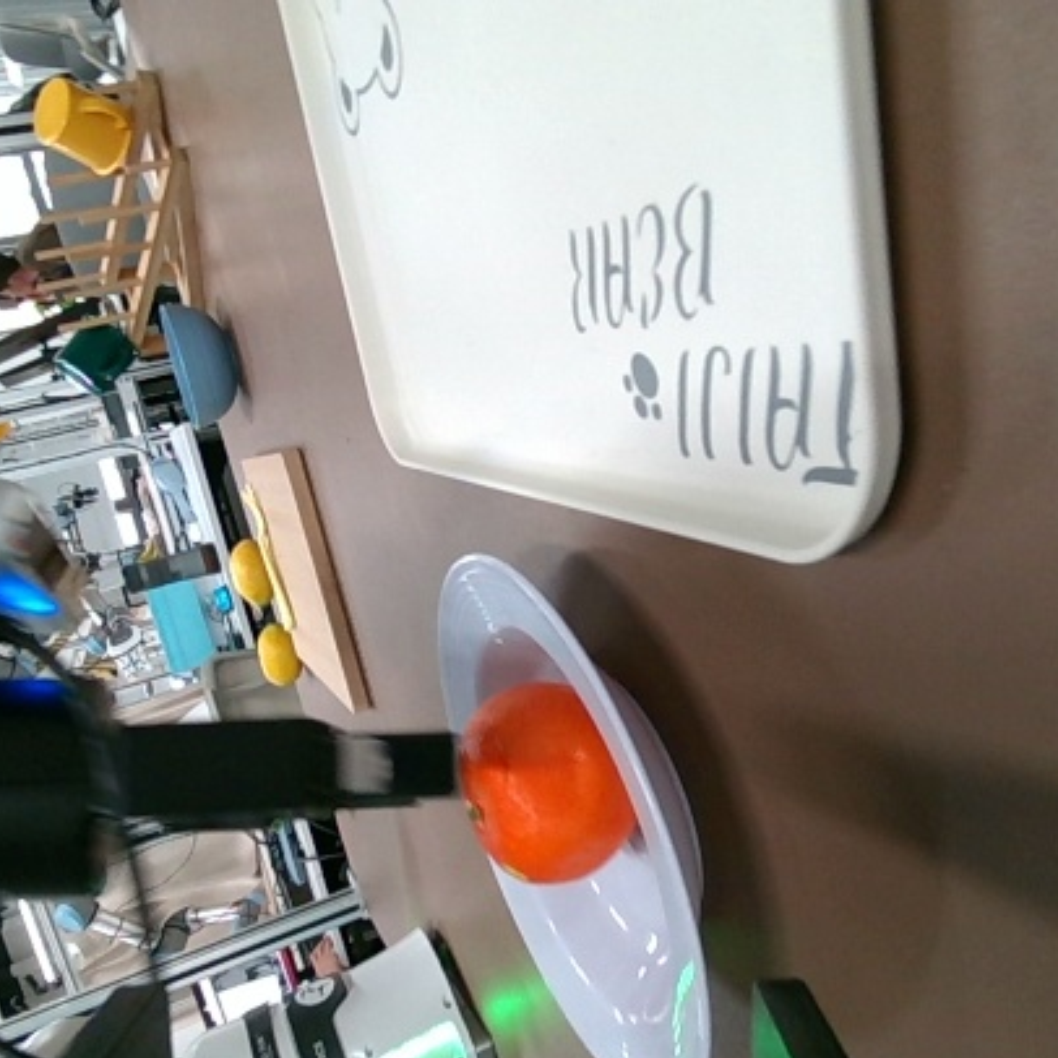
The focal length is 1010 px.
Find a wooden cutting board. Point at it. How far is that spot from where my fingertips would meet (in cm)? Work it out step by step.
Where the fingertips would meet: at (463, 996), depth ≈ 16.4 cm
Wooden cutting board: at (277, 475), depth ≈ 91.9 cm
Ahead = object depth - fingertip depth = 91.9 - 16.4 = 75.5 cm
Right of the fingertips ≈ -21.9 cm
Down from the fingertips ≈ -20.0 cm
Distance = sqrt(ahead^2 + right^2 + down^2) = sqrt(75.5^2 + (-21.9)^2 + (-20.0)^2) = 81.1 cm
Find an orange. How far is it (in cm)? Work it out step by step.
Pixel: (543, 788)
Edge pixels: (498, 694), (581, 876)
Apparent size = sqrt((581 - 498)^2 + (876 - 694)^2) = 200 px
True size ≈ 7.3 cm
Depth = focal length * true size / apparent size = 1010 * 7.3 / 200 = 36.9 cm
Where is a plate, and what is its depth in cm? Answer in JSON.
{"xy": [613, 944], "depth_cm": 41.7}
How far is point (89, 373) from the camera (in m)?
1.172
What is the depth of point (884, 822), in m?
0.246
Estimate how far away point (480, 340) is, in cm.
39.2
